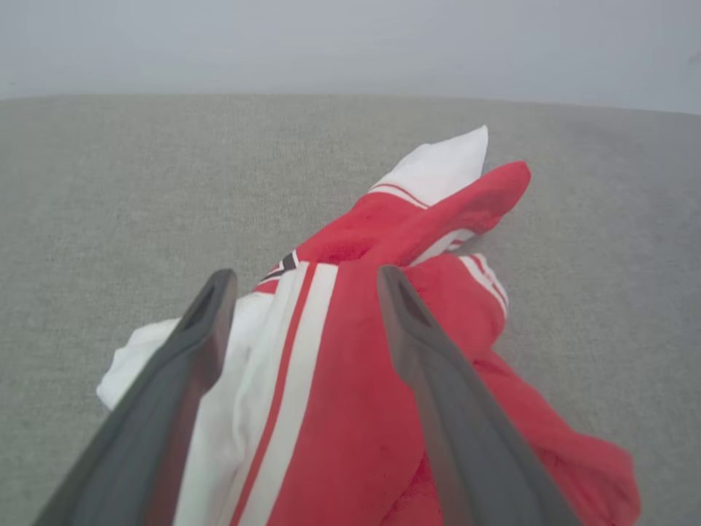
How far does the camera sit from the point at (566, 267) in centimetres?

That's 25.7 centimeters.

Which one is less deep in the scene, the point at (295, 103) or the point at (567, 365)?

The point at (567, 365).

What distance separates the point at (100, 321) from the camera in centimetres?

Close to 18.9 centimeters.

